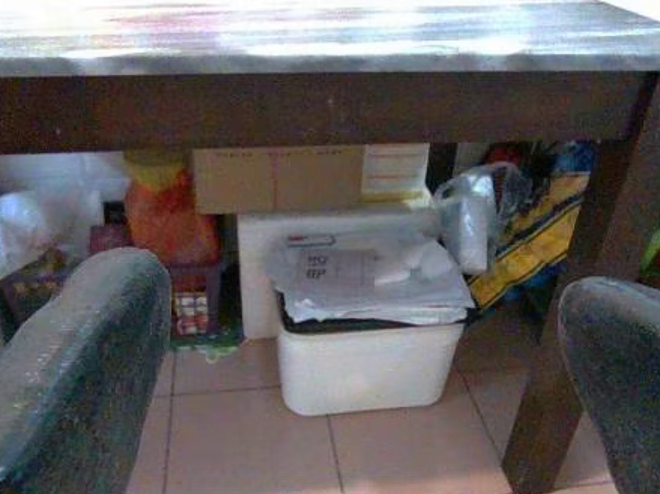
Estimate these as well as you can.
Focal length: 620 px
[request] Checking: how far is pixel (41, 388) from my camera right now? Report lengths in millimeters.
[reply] 62 millimeters
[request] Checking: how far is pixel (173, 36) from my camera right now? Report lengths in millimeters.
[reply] 519 millimeters
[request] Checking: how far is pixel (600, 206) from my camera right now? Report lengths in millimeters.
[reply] 687 millimeters
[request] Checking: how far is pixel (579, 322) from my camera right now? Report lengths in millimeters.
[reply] 98 millimeters
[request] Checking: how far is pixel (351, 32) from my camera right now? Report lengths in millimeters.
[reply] 553 millimeters
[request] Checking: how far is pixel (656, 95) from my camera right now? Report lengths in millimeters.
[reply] 590 millimeters
